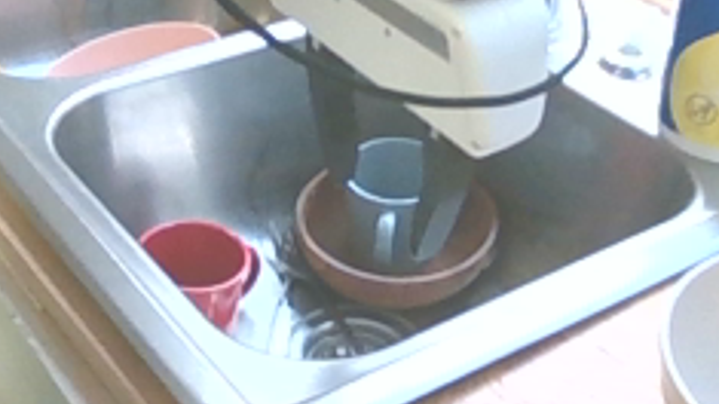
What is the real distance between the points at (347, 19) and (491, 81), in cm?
11.4
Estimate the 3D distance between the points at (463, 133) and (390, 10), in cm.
7.4
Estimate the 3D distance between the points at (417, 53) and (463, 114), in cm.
4.0
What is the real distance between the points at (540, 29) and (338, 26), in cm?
12.8
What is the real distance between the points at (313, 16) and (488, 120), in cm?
14.7
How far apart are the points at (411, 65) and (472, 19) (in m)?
0.065
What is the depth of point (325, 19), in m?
0.637
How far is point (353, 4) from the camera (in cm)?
60.8
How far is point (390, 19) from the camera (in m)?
0.583
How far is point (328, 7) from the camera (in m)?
0.630
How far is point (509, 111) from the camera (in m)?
0.545
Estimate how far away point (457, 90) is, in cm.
55.2
